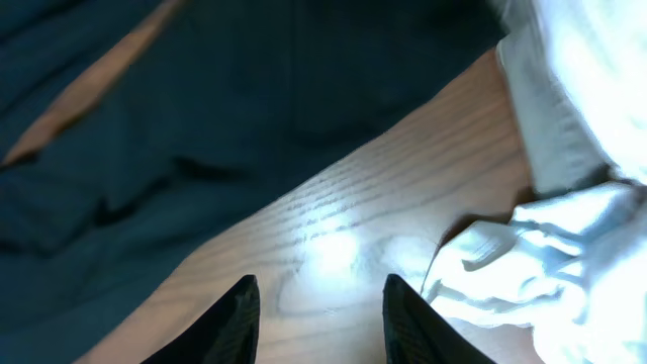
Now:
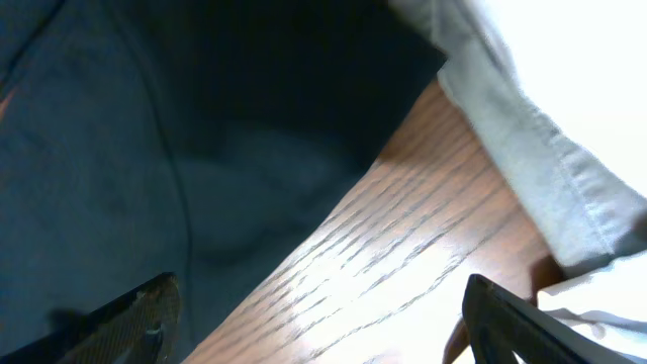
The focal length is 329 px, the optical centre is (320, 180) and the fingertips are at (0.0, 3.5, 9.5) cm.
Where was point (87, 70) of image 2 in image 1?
out of view
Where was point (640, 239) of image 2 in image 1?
[592, 181]
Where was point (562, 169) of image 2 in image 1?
[558, 126]
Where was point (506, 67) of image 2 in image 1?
[545, 47]
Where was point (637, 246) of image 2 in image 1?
[588, 185]
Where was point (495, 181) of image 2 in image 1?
[511, 127]
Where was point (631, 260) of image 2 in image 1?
[582, 194]
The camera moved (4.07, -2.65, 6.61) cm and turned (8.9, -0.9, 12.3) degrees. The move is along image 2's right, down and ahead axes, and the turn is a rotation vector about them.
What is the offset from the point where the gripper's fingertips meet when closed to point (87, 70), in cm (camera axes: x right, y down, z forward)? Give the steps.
Match in image 1: out of view, so can't triangulate
Depth by eye ≈ 14.0 cm
Right of the camera = (x - centre x) × depth / focal length = (87 - 320) × 14.0 / 329 = -9.9 cm
Down from the camera = (y - centre y) × depth / focal length = (70 - 180) × 14.0 / 329 = -4.7 cm
Offset = (right, down, depth) - fingertips = (-9.9, -4.7, 14.0) - (0.0, 3.5, 9.5) = (-9.9, -8.2, 4.5) cm
Would closing now pinch that exact spot? no
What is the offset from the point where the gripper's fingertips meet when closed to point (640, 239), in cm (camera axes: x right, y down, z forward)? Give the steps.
Match in image 1: (592, 181)
Lens distortion: small
With the camera's turn undone = (592, 181) rotated by (-8.9, 0.9, -12.3) degrees = (600, 173)
Parallax in y = 173 - 239 = -66 px
Pixels from centre = 173 - 180 = -7 px
Depth = (focal length × move down - pixels from centre × move ahead) / parallax = (329 × (-2.65) - (-7) × 6.61) / (-66) = (-871.85 - (-46.27)) / (-66) = -825.58 / (-66) = 12.5 cm
Right of the camera ≈ 12.3 cm
Down from the camera ≈ 2.3 cm
Offset = (right, down, depth) - fingertips = (12.3, 2.3, 12.5) - (0.0, 3.5, 9.5) = (12.3, -1.2, 3.0) cm
Would closing now pinch that exact spot? no
